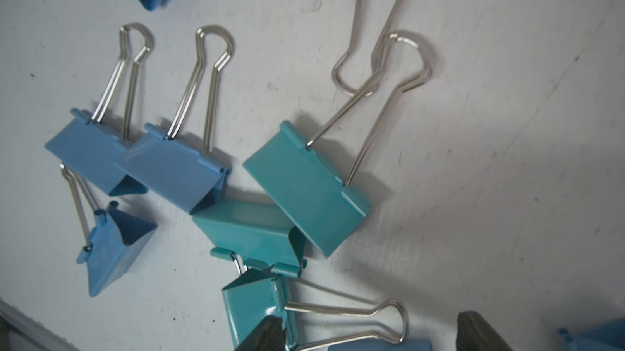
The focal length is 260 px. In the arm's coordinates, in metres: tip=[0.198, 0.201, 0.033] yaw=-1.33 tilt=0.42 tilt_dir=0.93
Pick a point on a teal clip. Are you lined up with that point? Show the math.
Teal clip: pixel (258, 295)
Spot straight below the gripper: (370, 289)
Offset right in the image: about -0.047 m
Offset up in the image: about -0.003 m
Image right, in the arm's axes = (cos(yaw), sin(yaw)) = (cos(-1.33), sin(-1.33)) = (0.238, -0.971)
Image up, in the arm's axes = (-sin(yaw), cos(yaw)) = (0.971, 0.238)
Move = offset right * image right + offset up * image up = -0.047 * (0.238, -0.971) + (-0.003) * (0.971, 0.238) = (-0.014, 0.045) m
New position = tip + move = (0.198, 0.201) + (-0.014, 0.045) = (0.184, 0.246) m
Length of the move = sqrt((-0.014)^2 + 0.045^2) = 0.047 m
Lined up (within 0.02 m)? 0.047 >= 0.02, so no
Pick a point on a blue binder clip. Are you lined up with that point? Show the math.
Blue binder clip: pixel (175, 169)
Spot straight below the gripper: (370, 289)
Offset right in the image: about -0.090 m
Offset up in the image: about 0.047 m
Image right, in the arm's axes = (cos(yaw), sin(yaw)) = (cos(-1.33), sin(-1.33)) = (0.238, -0.971)
Image up, in the arm's axes = (-sin(yaw), cos(yaw)) = (0.971, 0.238)
Move = offset right * image right + offset up * image up = -0.090 * (0.238, -0.971) + 0.047 * (0.971, 0.238) = (0.024, 0.099) m
New position = tip + move = (0.198, 0.201) + (0.024, 0.099) = (0.222, 0.300) m
Length of the move = sqrt(0.024^2 + 0.099^2) = 0.102 m
Lined up (within 0.02 m)? 0.102 >= 0.02, so no
